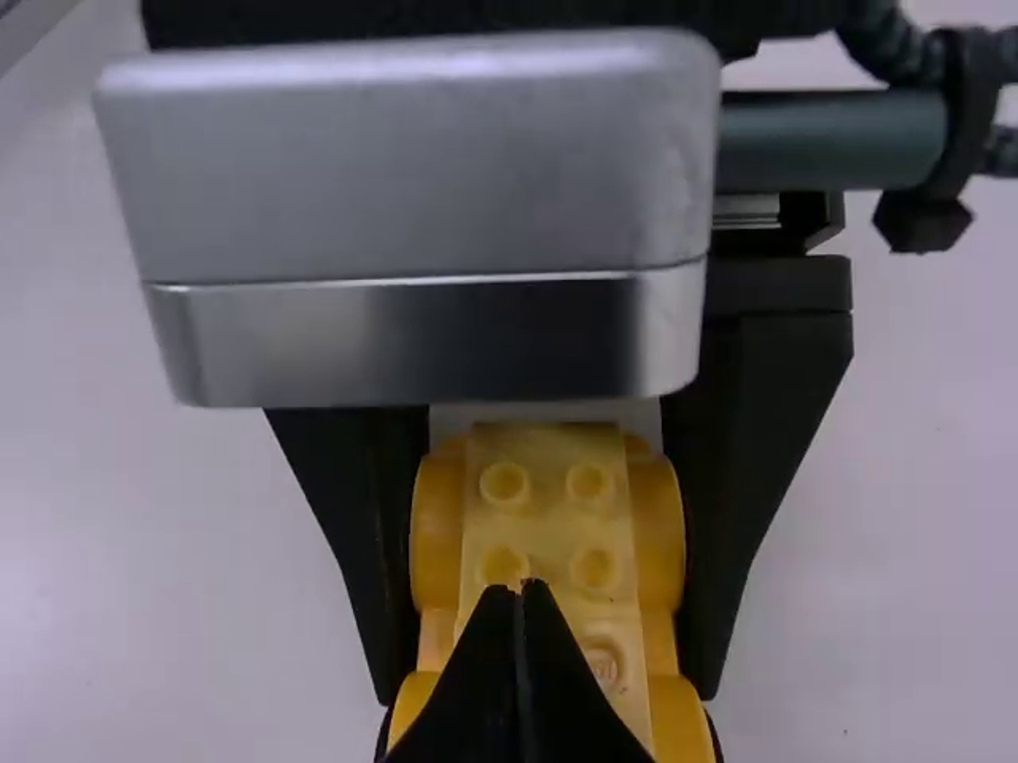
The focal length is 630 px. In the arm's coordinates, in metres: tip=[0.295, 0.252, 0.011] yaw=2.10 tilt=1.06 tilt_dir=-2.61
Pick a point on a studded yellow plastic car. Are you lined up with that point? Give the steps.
Studded yellow plastic car: pixel (546, 533)
Going straight down, the gripper lands at: (519, 680)
Gap right in the image: about 0.005 m
Gap up in the image: about 0.014 m
Image right, in the arm's axes = (cos(yaw), sin(yaw)) = (cos(2.10), sin(2.10)) = (-0.505, 0.863)
Image up, in the arm's axes = (-sin(yaw), cos(yaw)) = (-0.863, -0.505)
Move = gap right * image right + gap up * image up = 0.005 * (-0.505, 0.863) + 0.014 * (-0.863, -0.505) = (-0.015, -0.003) m
New position = tip + move = (0.295, 0.252) + (-0.015, -0.003) = (0.280, 0.249) m
Length of the move = sqrt((-0.015)^2 + (-0.003)^2) = 0.015 m
Lined up (within 0.02 m)? 0.015 < 0.02, so yes
